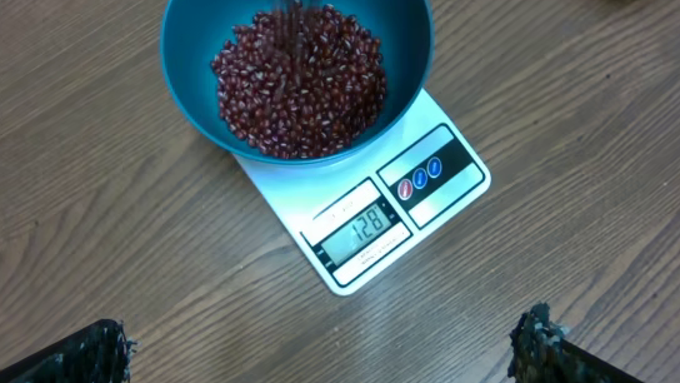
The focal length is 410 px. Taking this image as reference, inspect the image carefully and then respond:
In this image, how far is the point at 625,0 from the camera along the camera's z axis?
371 millimetres

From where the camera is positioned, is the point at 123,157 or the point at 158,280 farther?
the point at 123,157

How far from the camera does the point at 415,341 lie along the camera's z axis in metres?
0.305

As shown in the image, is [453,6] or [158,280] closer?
[158,280]

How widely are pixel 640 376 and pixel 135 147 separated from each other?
1.421 ft

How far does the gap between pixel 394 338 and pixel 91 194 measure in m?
0.271

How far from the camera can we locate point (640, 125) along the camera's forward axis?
1.131ft

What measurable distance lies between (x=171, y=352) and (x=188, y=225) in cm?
9.8

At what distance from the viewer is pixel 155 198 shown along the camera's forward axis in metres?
0.328

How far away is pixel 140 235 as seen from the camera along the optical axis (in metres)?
0.321

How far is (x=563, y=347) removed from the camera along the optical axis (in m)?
0.081

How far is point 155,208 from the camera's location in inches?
12.85

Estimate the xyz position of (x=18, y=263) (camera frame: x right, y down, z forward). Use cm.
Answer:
(-26.1, 5.8, 31.5)

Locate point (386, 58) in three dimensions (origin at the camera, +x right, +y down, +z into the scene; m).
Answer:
(0.034, -0.098, 0.304)

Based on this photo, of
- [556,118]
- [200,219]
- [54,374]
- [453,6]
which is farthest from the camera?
[453,6]

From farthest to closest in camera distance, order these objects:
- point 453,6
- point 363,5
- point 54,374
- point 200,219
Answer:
point 453,6 > point 200,219 > point 363,5 > point 54,374

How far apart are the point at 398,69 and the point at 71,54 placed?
0.295 m

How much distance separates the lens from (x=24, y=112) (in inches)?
13.61

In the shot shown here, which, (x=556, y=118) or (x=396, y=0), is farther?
(x=556, y=118)

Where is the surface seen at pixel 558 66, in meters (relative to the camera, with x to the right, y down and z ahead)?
(0.187, -0.107, 0.357)

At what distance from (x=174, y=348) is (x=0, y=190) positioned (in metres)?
0.203

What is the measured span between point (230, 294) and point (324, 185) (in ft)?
0.367

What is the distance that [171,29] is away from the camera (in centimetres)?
25.1
